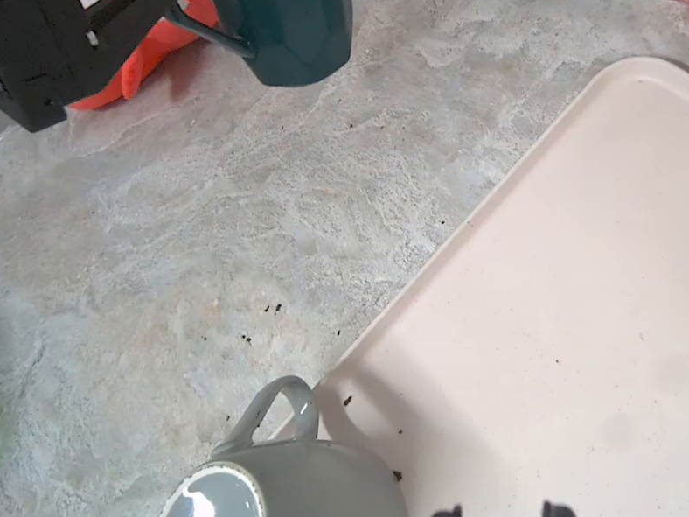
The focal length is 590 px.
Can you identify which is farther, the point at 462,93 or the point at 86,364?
the point at 86,364

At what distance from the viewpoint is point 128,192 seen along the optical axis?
0.529 meters

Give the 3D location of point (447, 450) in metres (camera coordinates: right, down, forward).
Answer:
(0.059, 0.097, 0.328)

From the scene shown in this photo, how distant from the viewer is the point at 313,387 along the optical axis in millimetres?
380

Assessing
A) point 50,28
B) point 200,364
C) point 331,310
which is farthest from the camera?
point 200,364

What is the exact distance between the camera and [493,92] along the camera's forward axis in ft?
1.295

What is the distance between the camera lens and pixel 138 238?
19.87 inches

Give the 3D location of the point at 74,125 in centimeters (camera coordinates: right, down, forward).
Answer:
(-22.5, -11.4, 59.5)

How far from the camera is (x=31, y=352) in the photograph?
20.20 inches

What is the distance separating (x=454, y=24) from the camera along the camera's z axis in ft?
1.420

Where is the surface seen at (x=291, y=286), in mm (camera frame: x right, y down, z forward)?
(-29, 16, 420)

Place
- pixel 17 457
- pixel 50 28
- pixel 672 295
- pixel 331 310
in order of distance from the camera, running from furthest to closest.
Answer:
pixel 17 457 > pixel 331 310 > pixel 672 295 > pixel 50 28

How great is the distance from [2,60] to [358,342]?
0.211 m

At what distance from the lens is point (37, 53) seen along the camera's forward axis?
260 mm

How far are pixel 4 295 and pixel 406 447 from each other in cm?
36.5

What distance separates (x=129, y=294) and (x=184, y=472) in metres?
0.137

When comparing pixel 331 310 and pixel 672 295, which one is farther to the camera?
pixel 331 310

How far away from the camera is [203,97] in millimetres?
532

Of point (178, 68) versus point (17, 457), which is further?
point (178, 68)

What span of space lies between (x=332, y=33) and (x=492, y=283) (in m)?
0.162

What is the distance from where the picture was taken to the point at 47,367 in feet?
1.639

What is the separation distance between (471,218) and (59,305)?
325 millimetres

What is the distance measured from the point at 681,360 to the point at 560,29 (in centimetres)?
23.1
